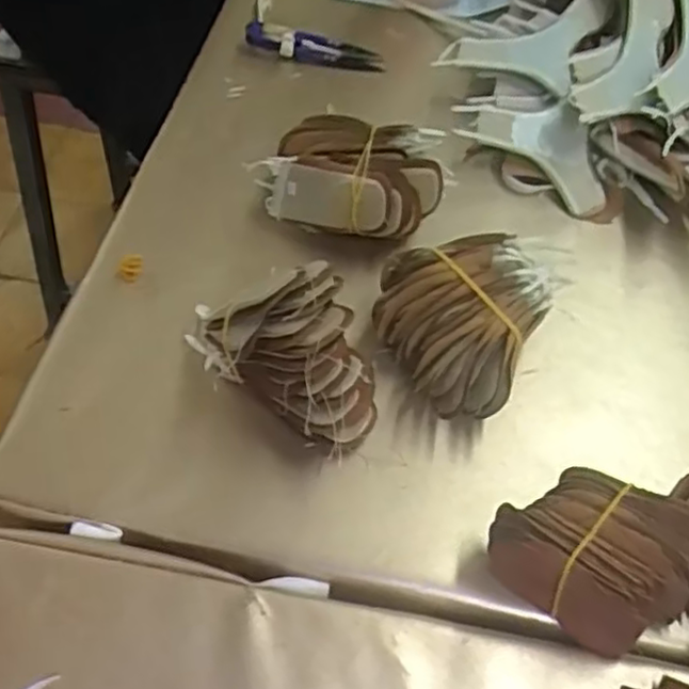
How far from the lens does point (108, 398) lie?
0.384 metres

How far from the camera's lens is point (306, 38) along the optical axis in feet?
1.747

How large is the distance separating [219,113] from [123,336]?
186mm

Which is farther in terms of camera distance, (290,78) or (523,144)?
(290,78)

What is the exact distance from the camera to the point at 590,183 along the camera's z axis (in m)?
0.471

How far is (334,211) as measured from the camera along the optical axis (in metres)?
0.427

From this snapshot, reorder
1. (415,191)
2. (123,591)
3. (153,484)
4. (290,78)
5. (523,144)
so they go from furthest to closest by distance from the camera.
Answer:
(290,78) → (523,144) → (415,191) → (153,484) → (123,591)

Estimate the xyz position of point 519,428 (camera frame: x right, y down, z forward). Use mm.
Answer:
(91, 44, 386)

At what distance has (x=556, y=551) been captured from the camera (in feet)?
0.990

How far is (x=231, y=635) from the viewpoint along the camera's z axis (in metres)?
0.315

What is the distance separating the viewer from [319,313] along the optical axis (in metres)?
0.335

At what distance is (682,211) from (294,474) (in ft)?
0.980

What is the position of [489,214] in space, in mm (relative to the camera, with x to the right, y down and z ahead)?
(90, -80, 473)

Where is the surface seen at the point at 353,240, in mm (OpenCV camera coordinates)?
(5, -60, 445)

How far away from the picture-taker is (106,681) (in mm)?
303

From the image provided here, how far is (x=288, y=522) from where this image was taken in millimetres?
354

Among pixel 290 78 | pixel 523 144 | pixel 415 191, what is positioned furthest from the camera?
pixel 290 78

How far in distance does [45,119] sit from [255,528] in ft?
3.793

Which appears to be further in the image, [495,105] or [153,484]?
[495,105]

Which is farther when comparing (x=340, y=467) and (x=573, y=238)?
(x=573, y=238)

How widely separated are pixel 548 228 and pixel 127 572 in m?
0.313

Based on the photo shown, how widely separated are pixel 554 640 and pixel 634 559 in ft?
0.179

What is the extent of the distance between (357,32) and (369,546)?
36.1 centimetres
